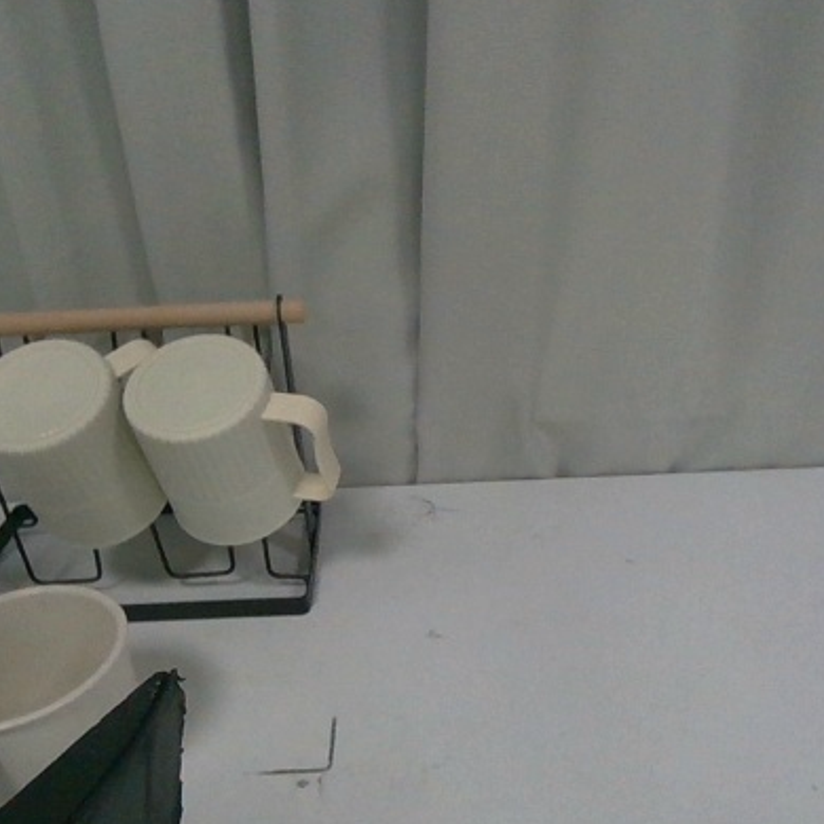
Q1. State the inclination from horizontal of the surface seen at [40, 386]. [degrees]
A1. Around 28°.

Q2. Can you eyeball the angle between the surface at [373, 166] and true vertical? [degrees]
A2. Around 4°.

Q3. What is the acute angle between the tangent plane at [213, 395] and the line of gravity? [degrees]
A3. Around 63°.

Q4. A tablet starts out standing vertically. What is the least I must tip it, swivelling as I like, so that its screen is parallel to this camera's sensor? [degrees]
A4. Around 26°.

